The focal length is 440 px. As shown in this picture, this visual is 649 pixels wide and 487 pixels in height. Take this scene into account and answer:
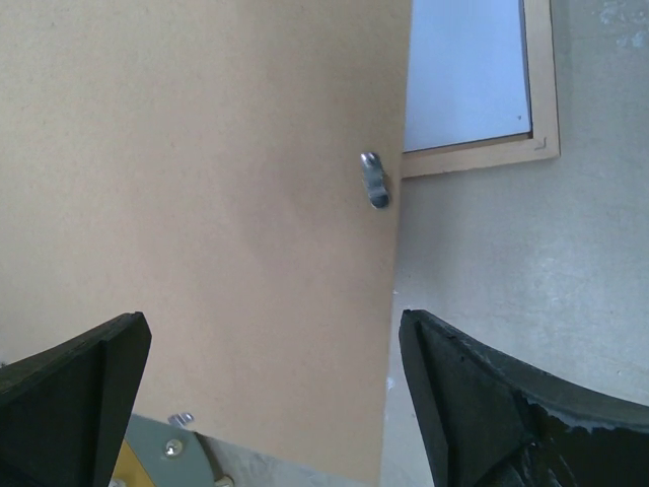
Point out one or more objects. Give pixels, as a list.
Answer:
- small metal turn clip (375, 180)

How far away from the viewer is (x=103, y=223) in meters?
0.217

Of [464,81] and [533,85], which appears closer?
[533,85]

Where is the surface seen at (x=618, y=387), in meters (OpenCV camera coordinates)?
(0.212, 0.104, 0.325)

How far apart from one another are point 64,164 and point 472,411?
21.5 centimetres

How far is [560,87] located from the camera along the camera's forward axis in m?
0.308

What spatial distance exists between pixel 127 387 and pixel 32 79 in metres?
0.163

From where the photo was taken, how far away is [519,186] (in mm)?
330

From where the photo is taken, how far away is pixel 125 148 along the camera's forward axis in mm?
195

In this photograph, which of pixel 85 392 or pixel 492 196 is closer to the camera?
pixel 85 392

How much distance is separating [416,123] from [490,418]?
29.9 cm

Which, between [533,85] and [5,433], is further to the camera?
[533,85]

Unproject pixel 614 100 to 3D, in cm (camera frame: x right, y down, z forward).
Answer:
(18.9, -9.3, 29.5)

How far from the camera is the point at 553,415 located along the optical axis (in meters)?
0.069

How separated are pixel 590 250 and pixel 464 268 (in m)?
0.087

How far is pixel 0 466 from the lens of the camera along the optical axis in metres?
0.071

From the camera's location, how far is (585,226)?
316 mm

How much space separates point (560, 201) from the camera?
32.0cm
